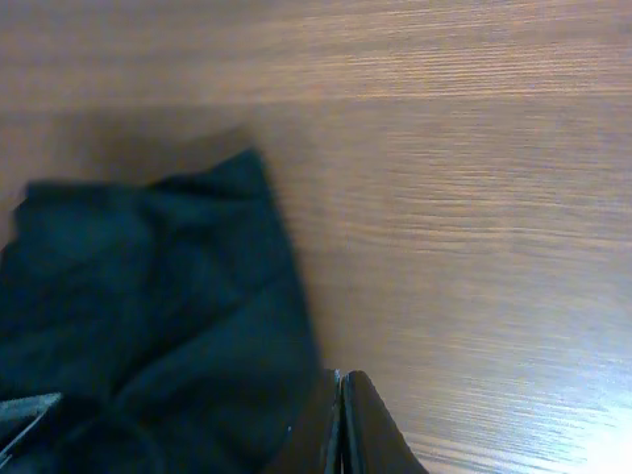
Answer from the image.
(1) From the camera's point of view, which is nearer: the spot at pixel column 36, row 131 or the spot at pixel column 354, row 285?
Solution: The spot at pixel column 354, row 285
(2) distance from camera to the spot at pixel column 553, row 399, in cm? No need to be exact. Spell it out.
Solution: Twenty-seven centimetres
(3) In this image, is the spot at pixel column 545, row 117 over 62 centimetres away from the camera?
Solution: No
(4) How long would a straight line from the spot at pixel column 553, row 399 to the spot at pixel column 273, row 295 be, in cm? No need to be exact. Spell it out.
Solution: Twenty-one centimetres
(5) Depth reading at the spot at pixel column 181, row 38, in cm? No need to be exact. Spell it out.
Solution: Thirty-four centimetres
